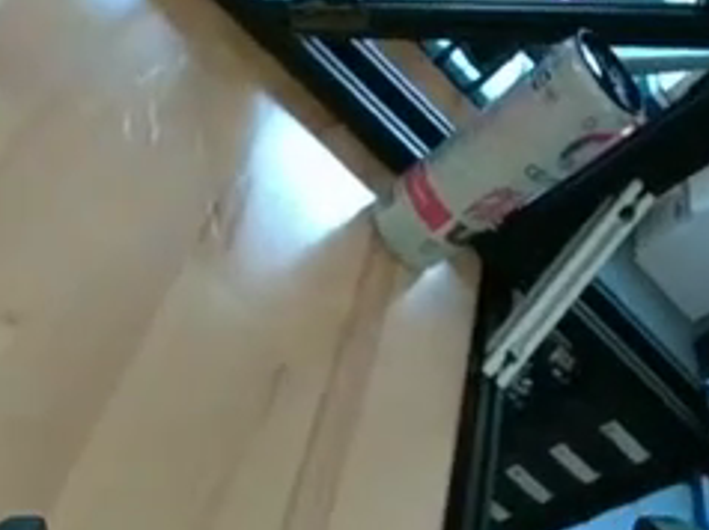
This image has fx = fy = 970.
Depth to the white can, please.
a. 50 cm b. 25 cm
a

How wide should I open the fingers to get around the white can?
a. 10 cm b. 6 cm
b

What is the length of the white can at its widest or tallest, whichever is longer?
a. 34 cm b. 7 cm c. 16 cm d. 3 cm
c

